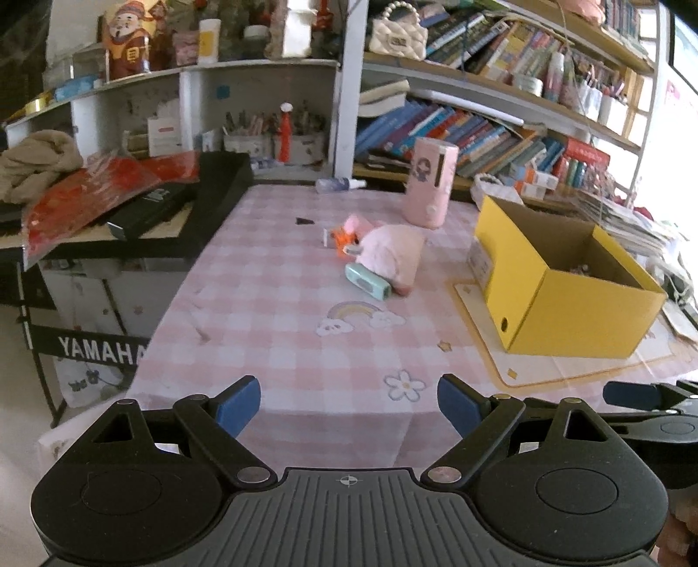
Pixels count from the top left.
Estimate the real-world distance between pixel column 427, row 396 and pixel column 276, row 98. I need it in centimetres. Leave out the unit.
92.0
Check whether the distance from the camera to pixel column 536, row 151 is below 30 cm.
No
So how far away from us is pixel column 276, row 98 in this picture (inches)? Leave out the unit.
32.3
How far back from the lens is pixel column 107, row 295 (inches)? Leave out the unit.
36.6
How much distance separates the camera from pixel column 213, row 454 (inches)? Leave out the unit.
2.6
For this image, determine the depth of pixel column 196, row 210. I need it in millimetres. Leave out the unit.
519
